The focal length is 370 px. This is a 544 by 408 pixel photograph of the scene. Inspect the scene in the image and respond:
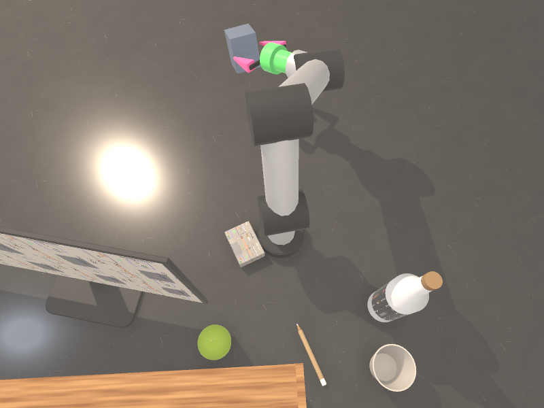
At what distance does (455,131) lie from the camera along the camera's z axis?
1.109 m

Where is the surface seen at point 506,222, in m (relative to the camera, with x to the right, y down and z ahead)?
(0.632, 0.049, 0.993)

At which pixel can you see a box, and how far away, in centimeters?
(245, 244), 92.9 centimeters

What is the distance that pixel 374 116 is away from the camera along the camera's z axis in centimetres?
112.8

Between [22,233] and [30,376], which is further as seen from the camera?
[30,376]

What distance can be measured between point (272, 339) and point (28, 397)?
0.628 metres

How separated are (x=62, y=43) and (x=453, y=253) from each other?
138.0 centimetres

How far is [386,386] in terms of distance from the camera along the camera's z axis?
76.5 cm

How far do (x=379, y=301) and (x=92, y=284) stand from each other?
0.685 m

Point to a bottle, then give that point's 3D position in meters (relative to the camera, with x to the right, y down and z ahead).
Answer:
[402, 296], at (0.250, 0.176, 0.702)

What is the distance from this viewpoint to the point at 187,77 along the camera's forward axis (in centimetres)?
118.4

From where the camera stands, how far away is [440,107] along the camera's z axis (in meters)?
1.145

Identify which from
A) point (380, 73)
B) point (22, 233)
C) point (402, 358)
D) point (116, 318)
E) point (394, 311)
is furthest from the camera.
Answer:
point (380, 73)

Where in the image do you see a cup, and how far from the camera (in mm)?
(393, 367), 842 mm

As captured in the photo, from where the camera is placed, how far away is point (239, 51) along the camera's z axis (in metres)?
0.961

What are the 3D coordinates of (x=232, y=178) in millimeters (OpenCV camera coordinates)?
(-112, -72, 1038)

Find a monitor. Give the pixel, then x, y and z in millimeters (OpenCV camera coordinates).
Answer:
(96, 270), at (-312, 118, 656)

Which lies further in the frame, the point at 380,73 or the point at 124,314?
the point at 380,73

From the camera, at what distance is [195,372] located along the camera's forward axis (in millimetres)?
303

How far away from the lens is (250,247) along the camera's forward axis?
926mm

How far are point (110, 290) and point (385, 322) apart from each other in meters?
0.672
